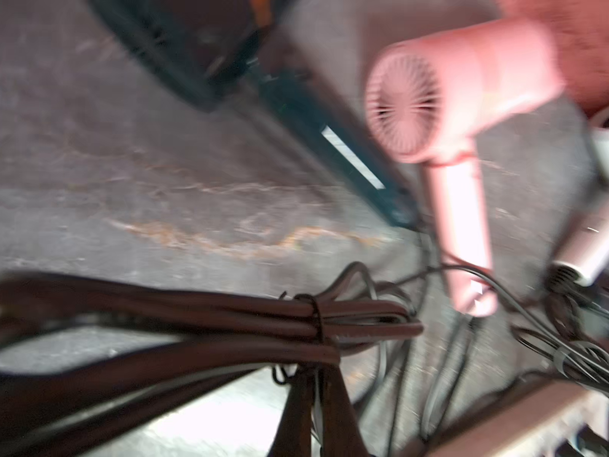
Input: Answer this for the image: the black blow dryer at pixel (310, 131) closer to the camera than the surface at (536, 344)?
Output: Yes
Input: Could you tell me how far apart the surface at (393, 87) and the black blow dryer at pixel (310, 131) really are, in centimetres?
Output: 6.4 cm
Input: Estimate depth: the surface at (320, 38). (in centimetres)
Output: 17.5 cm
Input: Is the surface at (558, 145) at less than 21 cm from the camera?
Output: No
